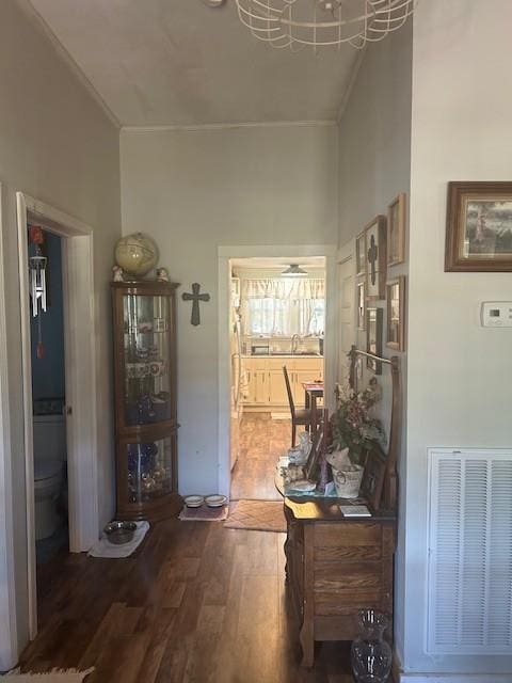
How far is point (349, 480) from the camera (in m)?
2.26
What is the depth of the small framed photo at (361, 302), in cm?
292.6
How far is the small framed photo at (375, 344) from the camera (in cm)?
251.0
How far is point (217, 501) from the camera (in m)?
3.87
